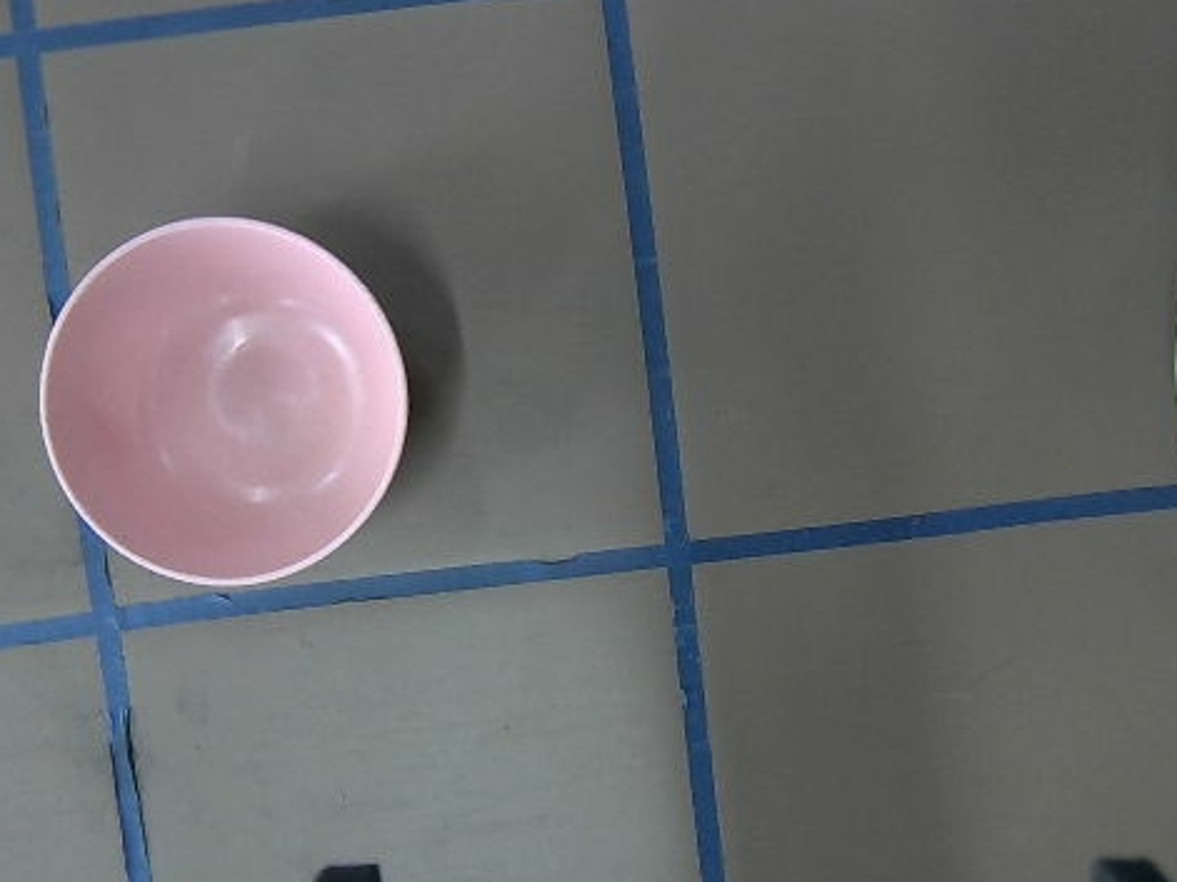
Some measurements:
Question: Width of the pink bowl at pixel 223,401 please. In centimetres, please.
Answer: about 13.3cm

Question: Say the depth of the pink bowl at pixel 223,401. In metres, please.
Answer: about 0.470m

